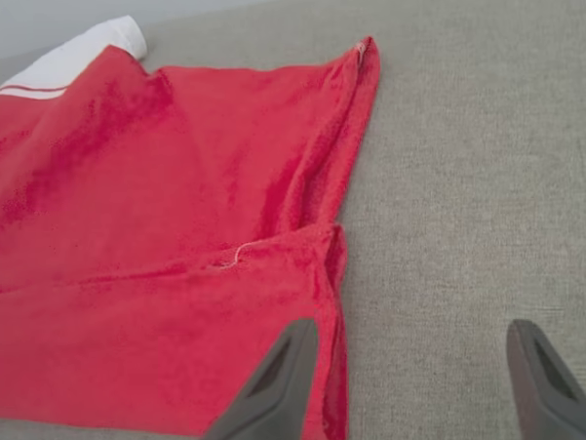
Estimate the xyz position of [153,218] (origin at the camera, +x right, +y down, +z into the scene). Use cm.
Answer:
(-8.1, 0.0, 31.7)

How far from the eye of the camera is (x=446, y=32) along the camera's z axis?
314mm

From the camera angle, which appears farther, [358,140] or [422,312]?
[358,140]

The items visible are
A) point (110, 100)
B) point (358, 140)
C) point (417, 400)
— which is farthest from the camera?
point (110, 100)

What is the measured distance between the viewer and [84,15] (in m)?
0.74

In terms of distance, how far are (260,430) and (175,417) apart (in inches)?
7.00

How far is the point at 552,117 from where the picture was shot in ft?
0.79

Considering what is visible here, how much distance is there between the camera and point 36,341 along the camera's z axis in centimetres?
29.5

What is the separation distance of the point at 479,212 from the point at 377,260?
56 mm

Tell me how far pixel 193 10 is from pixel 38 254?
0.45m

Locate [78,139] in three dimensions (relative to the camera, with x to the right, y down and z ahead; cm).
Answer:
(-14.0, -5.4, 36.7)

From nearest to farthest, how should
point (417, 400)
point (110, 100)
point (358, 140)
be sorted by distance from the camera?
1. point (417, 400)
2. point (358, 140)
3. point (110, 100)

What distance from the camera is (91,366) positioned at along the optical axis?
274mm

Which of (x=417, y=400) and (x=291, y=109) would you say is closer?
(x=417, y=400)

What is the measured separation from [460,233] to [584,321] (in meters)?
0.07

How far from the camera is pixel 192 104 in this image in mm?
342

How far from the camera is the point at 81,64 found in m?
0.43

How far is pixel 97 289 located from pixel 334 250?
13.9 centimetres

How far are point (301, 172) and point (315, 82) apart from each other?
7.8 cm

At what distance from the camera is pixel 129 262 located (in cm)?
30.5

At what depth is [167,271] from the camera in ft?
0.91

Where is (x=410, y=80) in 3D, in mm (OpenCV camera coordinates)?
(73, -87, 298)

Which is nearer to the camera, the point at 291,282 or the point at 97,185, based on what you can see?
the point at 291,282
